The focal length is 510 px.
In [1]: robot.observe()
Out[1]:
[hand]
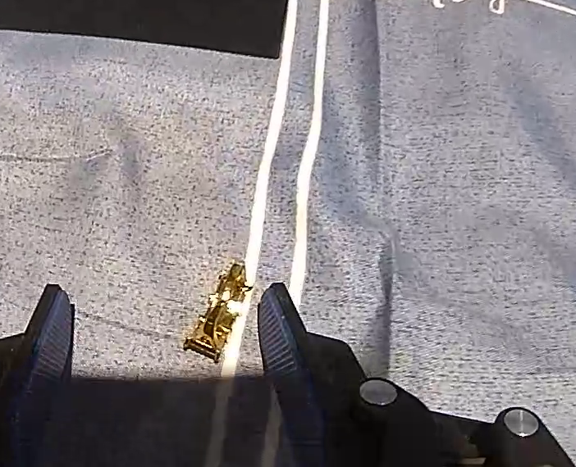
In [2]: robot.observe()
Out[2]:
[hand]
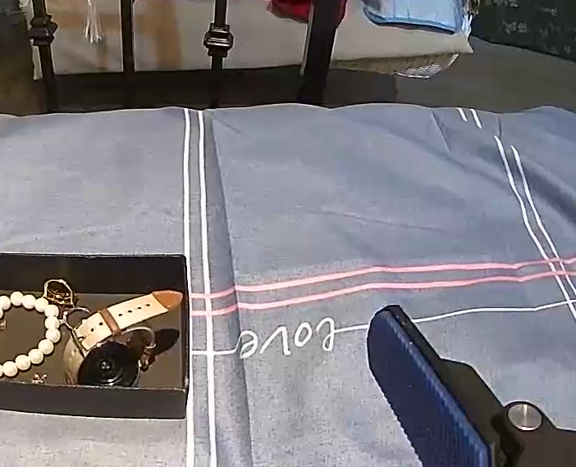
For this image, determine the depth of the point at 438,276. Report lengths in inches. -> 14.4 inches
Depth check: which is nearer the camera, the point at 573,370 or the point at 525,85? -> the point at 573,370
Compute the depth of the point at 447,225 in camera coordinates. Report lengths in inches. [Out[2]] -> 16.1 inches
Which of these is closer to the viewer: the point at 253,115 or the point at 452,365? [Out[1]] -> the point at 452,365
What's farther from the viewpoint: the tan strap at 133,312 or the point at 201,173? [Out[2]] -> the point at 201,173
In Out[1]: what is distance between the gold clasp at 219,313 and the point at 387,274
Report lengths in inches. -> 1.9 inches
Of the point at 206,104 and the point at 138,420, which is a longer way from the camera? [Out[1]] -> the point at 206,104
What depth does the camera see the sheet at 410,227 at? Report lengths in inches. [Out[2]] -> 15.6 inches
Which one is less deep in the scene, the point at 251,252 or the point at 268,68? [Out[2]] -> the point at 251,252
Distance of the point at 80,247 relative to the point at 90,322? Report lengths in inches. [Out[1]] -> 0.9 inches
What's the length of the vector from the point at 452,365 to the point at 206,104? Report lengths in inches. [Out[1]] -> 4.3 inches
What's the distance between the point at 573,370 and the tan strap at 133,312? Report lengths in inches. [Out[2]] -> 12.3 inches
